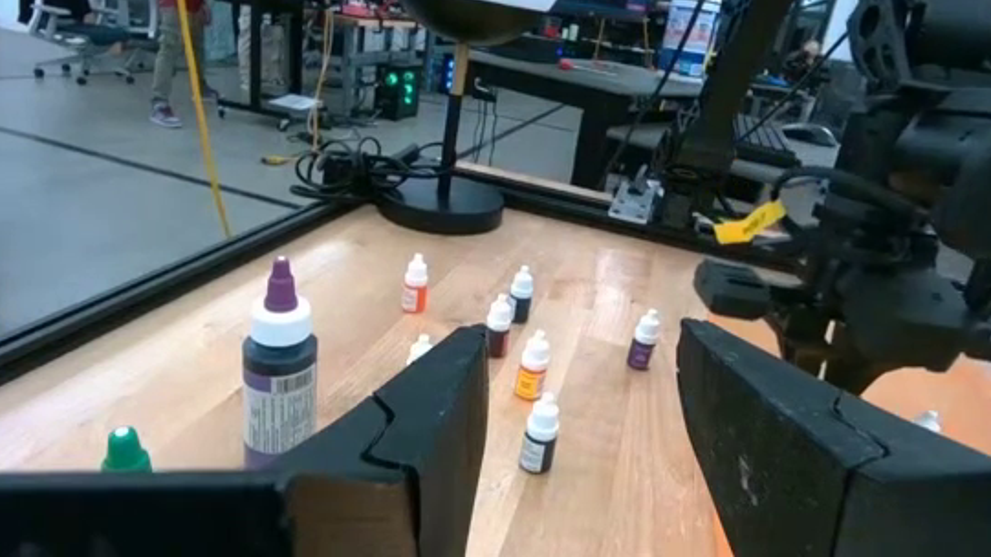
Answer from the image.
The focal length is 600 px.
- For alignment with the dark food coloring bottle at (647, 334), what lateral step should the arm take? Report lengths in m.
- Right by 0.083 m
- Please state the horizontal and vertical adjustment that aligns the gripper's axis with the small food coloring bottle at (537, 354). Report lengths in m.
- Left by 0.002 m and down by 0.156 m
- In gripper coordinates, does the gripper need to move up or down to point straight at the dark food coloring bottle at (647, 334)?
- Down
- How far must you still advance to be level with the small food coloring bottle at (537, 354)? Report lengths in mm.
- 249 mm
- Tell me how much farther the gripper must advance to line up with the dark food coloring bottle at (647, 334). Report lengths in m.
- 0.304 m
